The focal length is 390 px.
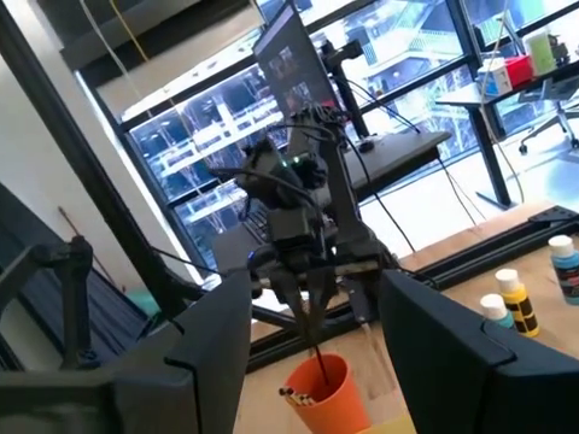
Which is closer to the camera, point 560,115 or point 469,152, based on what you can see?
point 560,115

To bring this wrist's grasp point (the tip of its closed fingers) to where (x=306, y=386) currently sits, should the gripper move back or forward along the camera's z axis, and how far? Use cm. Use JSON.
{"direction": "forward", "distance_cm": 39.9}

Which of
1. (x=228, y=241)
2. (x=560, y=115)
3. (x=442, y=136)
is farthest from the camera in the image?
(x=560, y=115)

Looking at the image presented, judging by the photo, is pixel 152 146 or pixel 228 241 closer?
pixel 228 241

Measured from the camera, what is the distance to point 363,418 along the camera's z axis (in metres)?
0.471

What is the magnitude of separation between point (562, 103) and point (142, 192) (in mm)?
3699

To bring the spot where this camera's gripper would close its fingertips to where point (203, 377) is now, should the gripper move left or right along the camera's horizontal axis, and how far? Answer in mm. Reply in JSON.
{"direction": "left", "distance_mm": 22}

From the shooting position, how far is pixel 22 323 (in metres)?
2.677

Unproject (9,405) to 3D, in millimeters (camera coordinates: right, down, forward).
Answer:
(-25, 17, 34)

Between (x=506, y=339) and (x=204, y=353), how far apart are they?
50 mm

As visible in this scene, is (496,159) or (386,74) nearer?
(496,159)

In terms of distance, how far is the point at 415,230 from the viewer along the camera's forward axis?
114.06 inches

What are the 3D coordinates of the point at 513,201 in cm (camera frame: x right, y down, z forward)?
(151.3, -10.2, 264.6)

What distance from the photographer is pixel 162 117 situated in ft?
11.905

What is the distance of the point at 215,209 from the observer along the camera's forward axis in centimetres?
386.5

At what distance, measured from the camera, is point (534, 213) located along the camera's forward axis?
2.595 ft

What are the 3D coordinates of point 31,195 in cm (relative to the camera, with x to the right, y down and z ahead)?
(-222.4, -18.2, 330.4)

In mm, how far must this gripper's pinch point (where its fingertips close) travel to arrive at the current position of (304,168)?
427

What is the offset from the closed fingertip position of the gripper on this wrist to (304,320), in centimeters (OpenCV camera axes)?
(0.7, 9.4, 31.8)

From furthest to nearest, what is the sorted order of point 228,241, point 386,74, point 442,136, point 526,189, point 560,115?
1. point 386,74
2. point 560,115
3. point 526,189
4. point 228,241
5. point 442,136

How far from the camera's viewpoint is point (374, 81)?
3.584 metres

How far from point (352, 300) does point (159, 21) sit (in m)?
3.204

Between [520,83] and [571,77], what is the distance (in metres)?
1.271

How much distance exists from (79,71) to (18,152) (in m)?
0.901

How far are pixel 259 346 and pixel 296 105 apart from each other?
0.806 meters

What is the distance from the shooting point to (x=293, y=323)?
2.497 feet

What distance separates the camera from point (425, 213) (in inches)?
121.07
